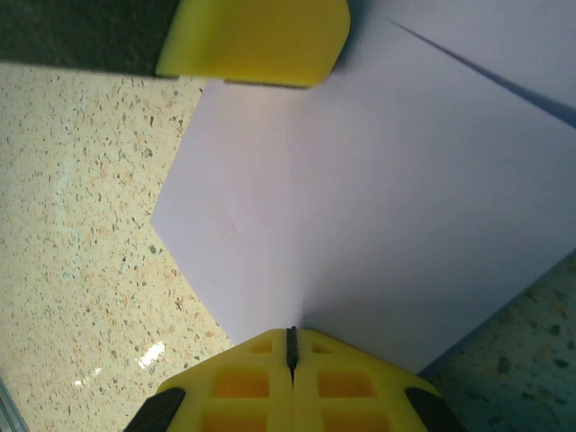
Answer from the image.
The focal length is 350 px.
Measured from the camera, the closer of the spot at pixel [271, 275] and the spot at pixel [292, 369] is the spot at pixel [292, 369].
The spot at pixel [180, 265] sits 12.4 cm from the camera.
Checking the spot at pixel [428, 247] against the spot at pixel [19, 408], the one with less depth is the spot at pixel [428, 247].
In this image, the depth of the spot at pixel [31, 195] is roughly 21.3 cm.
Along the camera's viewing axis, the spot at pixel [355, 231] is 8.3 cm out.
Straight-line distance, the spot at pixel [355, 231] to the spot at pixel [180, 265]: 6.9 cm.
